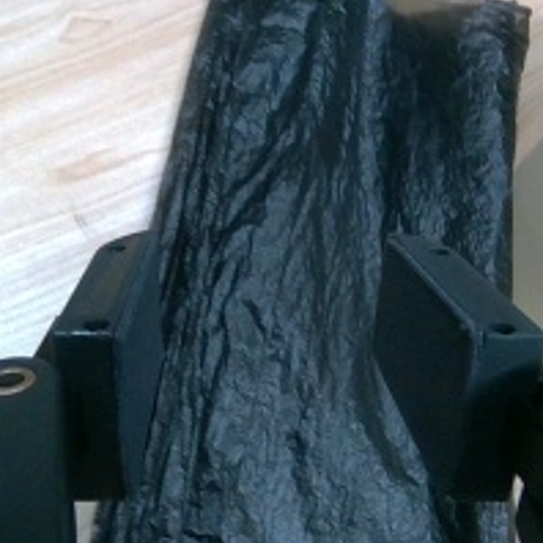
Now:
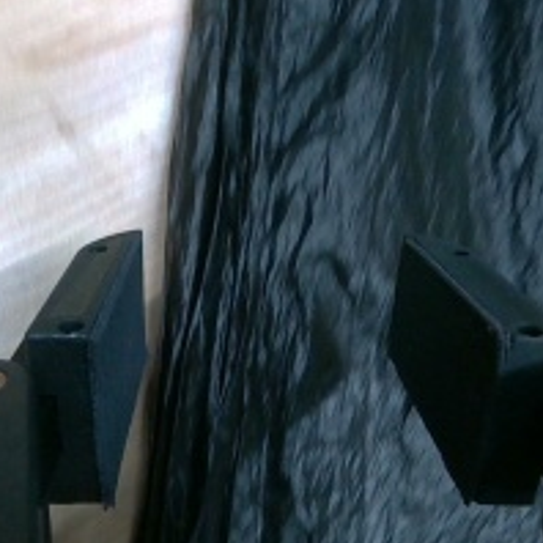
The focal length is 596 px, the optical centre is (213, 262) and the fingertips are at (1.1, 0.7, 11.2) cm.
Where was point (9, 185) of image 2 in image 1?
[39, 255]
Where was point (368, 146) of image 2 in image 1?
[281, 231]
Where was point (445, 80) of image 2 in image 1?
[348, 186]
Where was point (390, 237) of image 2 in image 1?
[294, 292]
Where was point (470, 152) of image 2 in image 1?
[365, 235]
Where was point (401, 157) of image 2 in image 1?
[307, 239]
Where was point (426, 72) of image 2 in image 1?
[332, 180]
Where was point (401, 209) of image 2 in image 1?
[305, 274]
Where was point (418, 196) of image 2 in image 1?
[320, 264]
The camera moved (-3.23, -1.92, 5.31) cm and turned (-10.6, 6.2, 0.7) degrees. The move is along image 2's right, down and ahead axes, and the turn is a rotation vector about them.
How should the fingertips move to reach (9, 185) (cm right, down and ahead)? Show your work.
Same point in image 1: (39, 255)
Lens distortion: small
Without the rotation = (39, 255) rotated by (10.6, -6.2, -0.7) degrees = (-39, 143)
Disparity in x = -39 - 9 = -48 px
Pixels from centre = -39 - 213 = -252 px
Depth = (focal length * move right - pixels from centre * move ahead) / disparity = (596 * (-3.23) - (-252) * 5.31) / (-48) = (-1925.08 - (-1338.12)) / (-48) = -586.96 / (-48) = 12.2 cm
Right of the camera = (x - centre x) * depth / focal length = (9 - 213) * 12.2 / 596 = -4.2 cm
Down from the camera = (y - centre y) * depth / focal length = (185 - 262) * 12.2 / 596 = -1.6 cm
Offset = (right, down, depth) - fingertips = (-4.2, -1.6, 12.2) - (1.1, 0.7, 11.2) = (-5.3, -2.3, 1.0) cm
Would closing now pinch that exact spot? no
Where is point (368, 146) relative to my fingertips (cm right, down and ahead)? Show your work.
Same point in image 1: (281, 231)
Lens distortion: small
Without the rotation = (281, 231) rotated by (10.6, -6.2, -0.7) degrees = (216, 118)
Disparity in x = 216 - 368 = -152 px
Pixels from centre = 216 - 213 = 3 px
Depth = (focal length * move right - pixels from centre * move ahead) / disparity = (596 * (-3.23) - 3 * 5.31) / (-152) = (-1925.08 - 15.93) / (-152) = -1941.01 / (-152) = 12.8 cm
Right of the camera = (x - centre x) * depth / focal length = (368 - 213) * 12.8 / 596 = 3.3 cm
Down from the camera = (y - centre y) * depth / focal length = (146 - 262) * 12.8 / 596 = -2.5 cm
Offset = (right, down, depth) - fingertips = (3.3, -2.5, 12.8) - (1.1, 0.7, 11.2) = (2.2, -3.2, 1.6) cm
Would closing now pinch that exact spot? no
